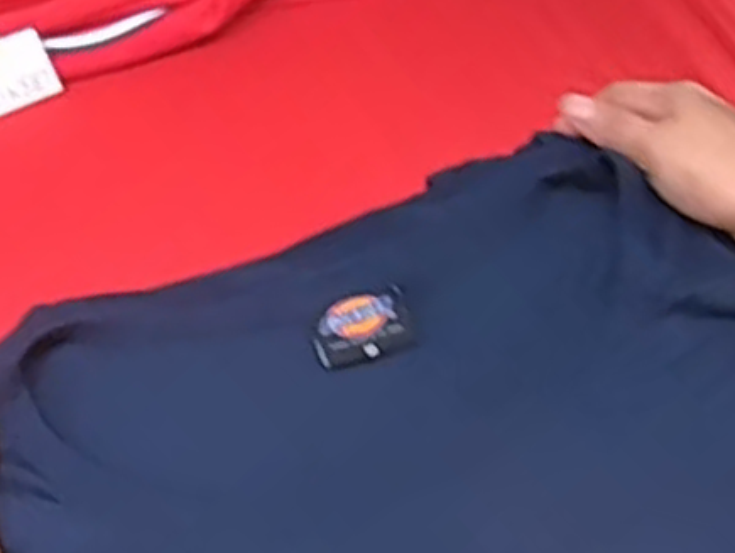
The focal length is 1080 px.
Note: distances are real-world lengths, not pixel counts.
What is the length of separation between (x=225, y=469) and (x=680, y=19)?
446mm

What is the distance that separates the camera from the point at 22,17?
2.087ft

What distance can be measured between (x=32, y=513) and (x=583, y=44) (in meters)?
0.444

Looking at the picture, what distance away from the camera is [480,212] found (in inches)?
18.63

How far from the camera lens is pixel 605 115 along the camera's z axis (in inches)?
19.90

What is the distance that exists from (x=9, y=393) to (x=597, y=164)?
270 mm

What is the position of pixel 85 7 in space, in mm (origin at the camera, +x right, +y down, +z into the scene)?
(-163, -156, 642)

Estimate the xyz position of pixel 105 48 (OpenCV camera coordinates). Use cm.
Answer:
(-15.5, -13.6, 65.8)

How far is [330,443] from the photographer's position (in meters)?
0.415

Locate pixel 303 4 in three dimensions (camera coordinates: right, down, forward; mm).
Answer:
(-39, -171, 687)

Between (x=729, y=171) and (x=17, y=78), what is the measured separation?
1.356ft

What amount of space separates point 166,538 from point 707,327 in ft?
0.774

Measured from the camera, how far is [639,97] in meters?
0.509

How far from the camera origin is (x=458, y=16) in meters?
0.697

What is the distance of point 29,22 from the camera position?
0.639 m

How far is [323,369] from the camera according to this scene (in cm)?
43.3

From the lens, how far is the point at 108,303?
0.465m
